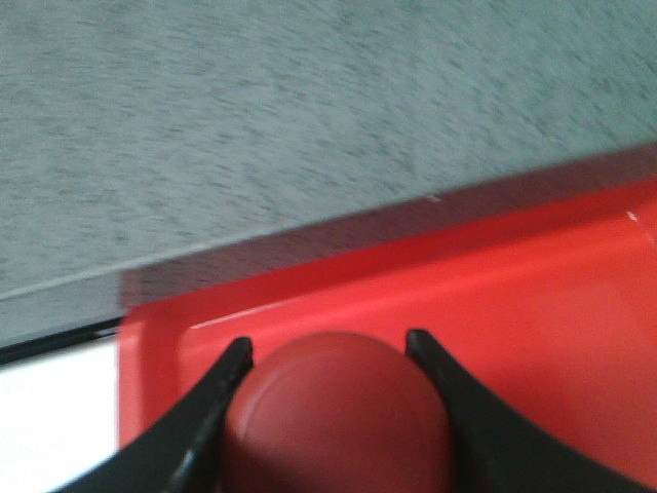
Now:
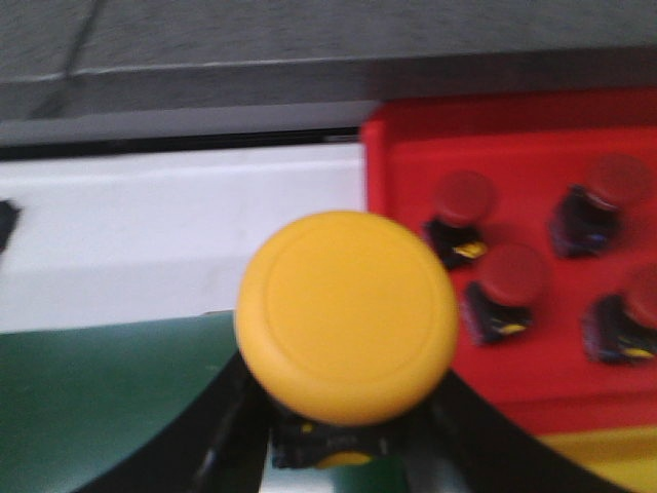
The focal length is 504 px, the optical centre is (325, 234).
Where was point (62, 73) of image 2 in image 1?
out of view
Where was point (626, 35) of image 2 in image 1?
[434, 164]
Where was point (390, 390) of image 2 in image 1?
moved
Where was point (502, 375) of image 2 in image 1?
out of view
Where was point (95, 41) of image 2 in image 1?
out of view
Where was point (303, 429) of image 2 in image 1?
moved
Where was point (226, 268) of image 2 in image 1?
out of view
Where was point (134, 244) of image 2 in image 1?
out of view
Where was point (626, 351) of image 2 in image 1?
out of view
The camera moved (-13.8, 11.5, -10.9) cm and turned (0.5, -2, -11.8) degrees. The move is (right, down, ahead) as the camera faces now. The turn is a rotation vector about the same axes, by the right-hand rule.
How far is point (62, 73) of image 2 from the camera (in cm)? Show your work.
Same point in image 1: out of view, so can't triangulate
Depth by eye ≈ 35.4 cm
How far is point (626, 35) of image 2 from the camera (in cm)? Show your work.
Same point in image 1: (434, 164)
Lens distortion: small
Without the rotation = (434, 164) rotated by (-0.5, 2, 11.8) degrees = (464, 194)
Parallax in x = 464 - 626 = -162 px
Pixels from centre = 464 - 325 = 139 px
Depth = (focal length × move right - pixels from centre × move ahead) / parallax = (504 × (-13.8) - 139 × (-10.9)) / (-162) = (-6955.2 - (-1515.1)) / (-162) = -5440.1 / (-162) = 33.6 cm
